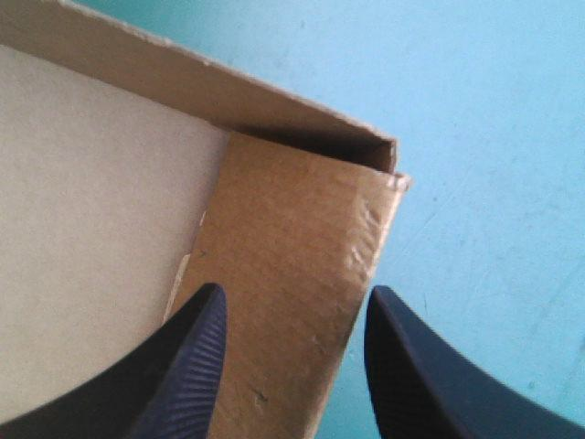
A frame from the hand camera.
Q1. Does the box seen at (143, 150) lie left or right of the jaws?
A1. Left

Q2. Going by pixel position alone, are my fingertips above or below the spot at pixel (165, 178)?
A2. Below

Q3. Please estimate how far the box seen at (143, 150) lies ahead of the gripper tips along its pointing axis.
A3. 4.4 in

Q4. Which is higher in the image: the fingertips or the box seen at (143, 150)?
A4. The box seen at (143, 150)

